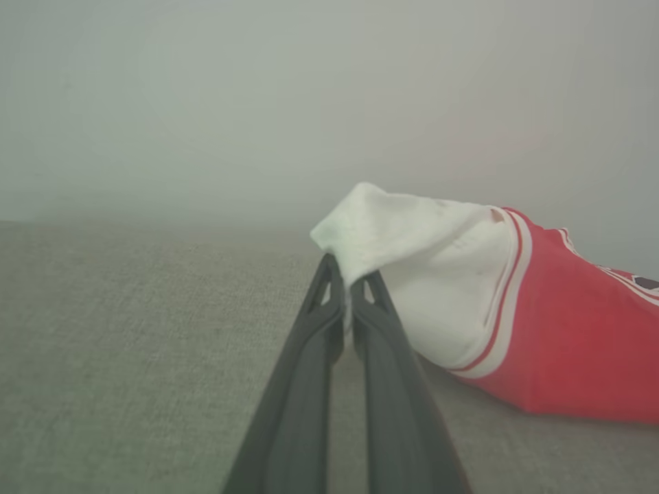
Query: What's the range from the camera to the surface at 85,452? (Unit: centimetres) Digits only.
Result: 14.2
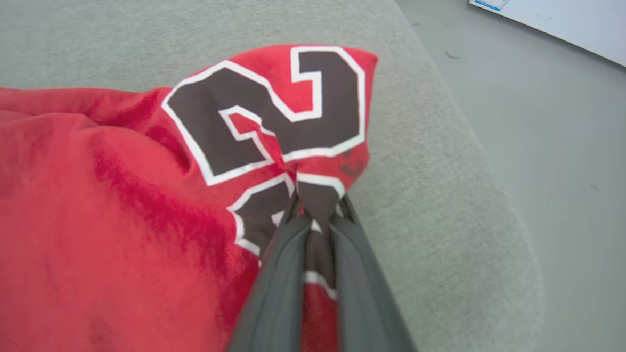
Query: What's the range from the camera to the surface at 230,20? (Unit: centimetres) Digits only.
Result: 17.2
